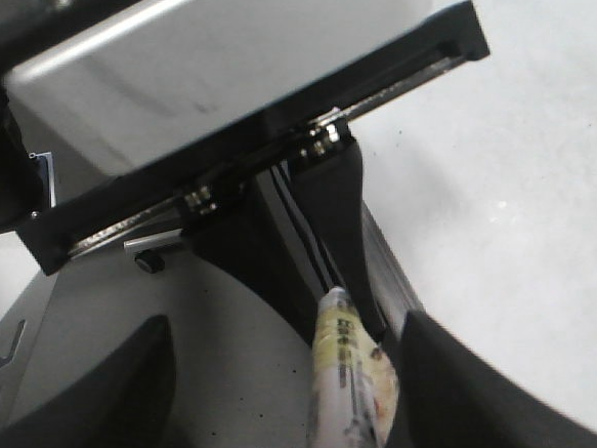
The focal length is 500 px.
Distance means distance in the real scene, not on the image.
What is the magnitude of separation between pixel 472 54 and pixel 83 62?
0.419 feet

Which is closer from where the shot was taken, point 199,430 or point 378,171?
point 378,171

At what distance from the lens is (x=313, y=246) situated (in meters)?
0.18

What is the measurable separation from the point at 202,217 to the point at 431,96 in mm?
187

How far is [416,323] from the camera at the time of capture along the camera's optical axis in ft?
0.35

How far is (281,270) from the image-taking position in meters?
0.17

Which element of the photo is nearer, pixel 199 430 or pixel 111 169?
pixel 111 169

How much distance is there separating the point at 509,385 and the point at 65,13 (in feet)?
0.31

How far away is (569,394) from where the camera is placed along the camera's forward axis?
0.703ft

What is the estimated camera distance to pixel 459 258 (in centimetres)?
25.8

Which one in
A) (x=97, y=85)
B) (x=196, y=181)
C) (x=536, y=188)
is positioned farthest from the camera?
(x=536, y=188)

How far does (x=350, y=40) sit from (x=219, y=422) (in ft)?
3.98

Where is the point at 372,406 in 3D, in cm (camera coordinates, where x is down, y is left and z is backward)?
(4.1, -1.6, -11.4)

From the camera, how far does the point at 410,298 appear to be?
10.58 inches

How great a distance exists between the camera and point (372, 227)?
0.974 ft

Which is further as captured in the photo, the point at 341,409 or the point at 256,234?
the point at 256,234

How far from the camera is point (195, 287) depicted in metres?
1.39

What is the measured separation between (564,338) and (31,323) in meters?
0.42

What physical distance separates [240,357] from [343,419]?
1.20m

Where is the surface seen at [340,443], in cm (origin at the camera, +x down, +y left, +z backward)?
(4.2, -0.8, -9.7)

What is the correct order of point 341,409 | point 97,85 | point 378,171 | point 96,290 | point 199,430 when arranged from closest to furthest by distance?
1. point 97,85
2. point 341,409
3. point 378,171
4. point 199,430
5. point 96,290

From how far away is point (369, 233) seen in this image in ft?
0.97

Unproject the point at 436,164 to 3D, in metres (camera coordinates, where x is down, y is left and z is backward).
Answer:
(-0.033, -0.077, -0.280)
